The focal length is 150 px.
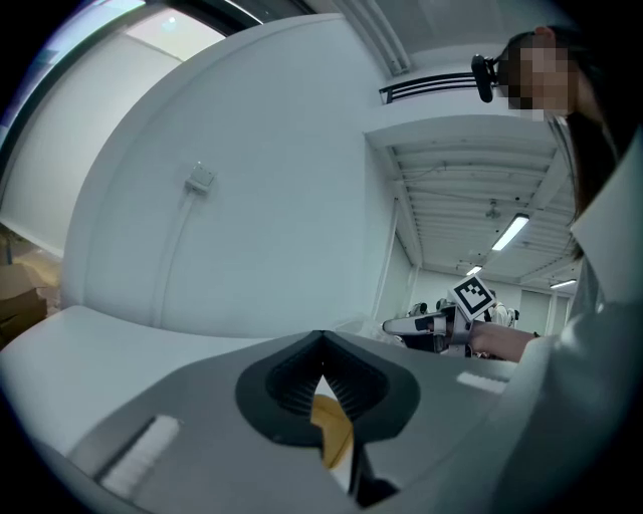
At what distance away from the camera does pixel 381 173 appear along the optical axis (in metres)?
1.57

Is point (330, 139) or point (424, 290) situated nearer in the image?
point (330, 139)

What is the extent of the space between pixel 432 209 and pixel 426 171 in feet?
3.15

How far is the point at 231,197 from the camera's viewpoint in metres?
0.51

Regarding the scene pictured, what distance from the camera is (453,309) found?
0.622 feet

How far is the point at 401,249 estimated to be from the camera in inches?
137.02

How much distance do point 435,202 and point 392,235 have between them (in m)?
1.10

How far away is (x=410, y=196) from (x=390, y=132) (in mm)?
1450

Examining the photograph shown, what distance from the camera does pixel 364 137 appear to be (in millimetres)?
1207

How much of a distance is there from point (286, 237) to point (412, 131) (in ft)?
4.67

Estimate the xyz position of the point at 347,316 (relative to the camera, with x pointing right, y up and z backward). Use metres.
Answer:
(0.233, -0.556, -1.318)

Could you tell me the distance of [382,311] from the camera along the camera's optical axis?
288.1 cm

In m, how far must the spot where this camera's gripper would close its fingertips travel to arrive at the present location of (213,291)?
0.57

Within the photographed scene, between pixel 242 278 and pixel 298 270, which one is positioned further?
pixel 298 270

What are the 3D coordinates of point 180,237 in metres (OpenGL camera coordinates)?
(-0.466, 0.062, -0.392)

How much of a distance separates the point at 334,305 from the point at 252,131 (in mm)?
1169

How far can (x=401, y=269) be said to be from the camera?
3.69m

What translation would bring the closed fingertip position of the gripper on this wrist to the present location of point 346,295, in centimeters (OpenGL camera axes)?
(20.0, -28.4, -114.2)

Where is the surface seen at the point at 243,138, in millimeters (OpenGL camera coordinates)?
(-317, 483, -485)

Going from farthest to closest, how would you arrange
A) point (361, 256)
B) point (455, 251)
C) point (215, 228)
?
point (455, 251) > point (361, 256) > point (215, 228)

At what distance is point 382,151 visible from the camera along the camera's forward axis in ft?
4.53

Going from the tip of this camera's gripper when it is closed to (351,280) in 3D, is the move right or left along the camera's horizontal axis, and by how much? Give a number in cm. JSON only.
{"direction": "right", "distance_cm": 24.7}

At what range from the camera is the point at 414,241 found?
129.63 inches

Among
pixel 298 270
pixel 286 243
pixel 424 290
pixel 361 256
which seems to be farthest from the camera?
pixel 424 290

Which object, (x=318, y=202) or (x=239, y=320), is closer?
(x=239, y=320)

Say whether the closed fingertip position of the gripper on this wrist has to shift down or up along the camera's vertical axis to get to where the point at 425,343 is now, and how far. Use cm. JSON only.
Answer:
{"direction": "down", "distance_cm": 10.4}

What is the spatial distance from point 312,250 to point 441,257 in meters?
4.89
